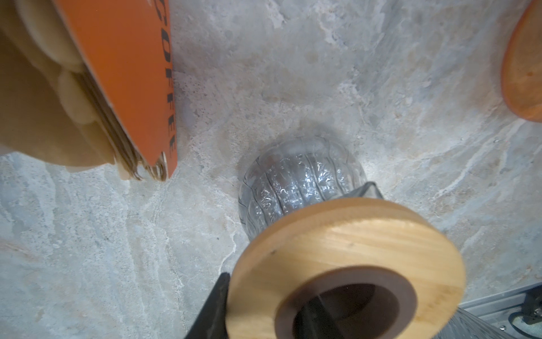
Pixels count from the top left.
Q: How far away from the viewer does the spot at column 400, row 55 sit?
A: Its depth is about 14.0 centimeters.
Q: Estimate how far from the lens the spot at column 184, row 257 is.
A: I'd estimate 20.7 centimeters.
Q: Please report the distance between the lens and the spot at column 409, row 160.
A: Roughly 17.5 centimeters.
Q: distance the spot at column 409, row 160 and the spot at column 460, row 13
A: Looks like 10.2 centimeters.
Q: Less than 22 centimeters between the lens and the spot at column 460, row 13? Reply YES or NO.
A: YES
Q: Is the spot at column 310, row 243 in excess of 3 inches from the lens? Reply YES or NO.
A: NO
